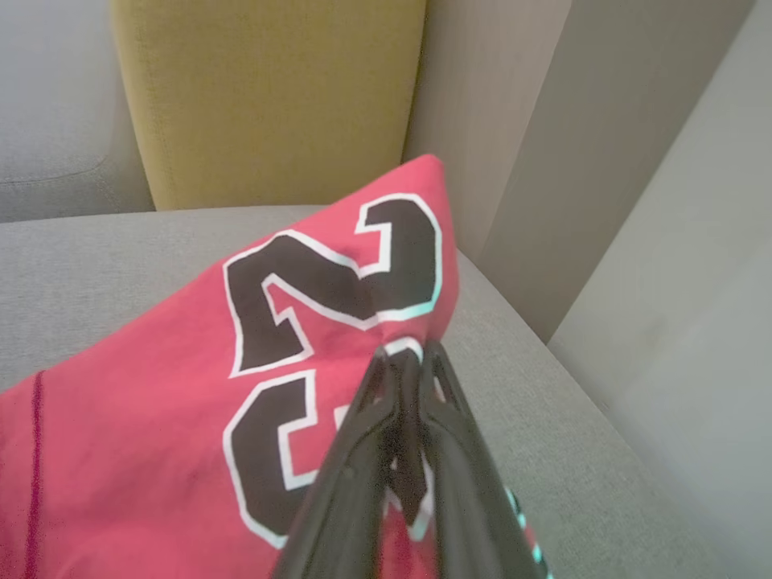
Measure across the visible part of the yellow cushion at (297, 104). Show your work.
Real size ≈ 30.1 cm
Endpoints: (129, 104), (409, 104)
Size in the image = 409 - 129 = 280 px
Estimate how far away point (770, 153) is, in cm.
36.9
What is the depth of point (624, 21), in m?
0.32
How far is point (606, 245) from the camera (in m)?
0.54
